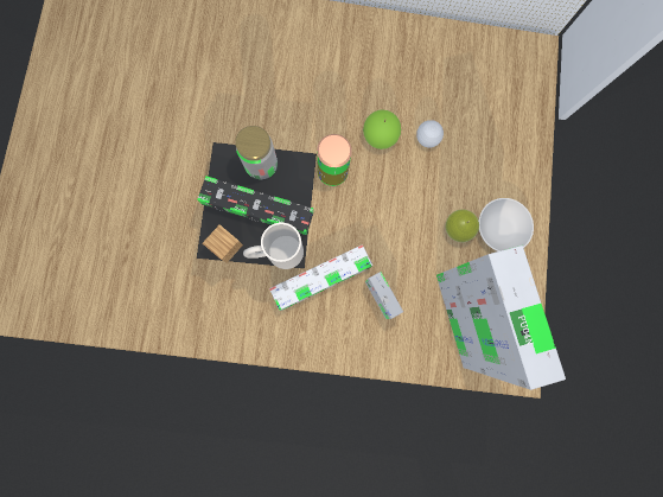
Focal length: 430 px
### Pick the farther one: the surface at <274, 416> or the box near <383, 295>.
surface at <274, 416>

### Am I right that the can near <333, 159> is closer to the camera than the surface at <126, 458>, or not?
yes

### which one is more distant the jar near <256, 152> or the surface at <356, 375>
surface at <356, 375>

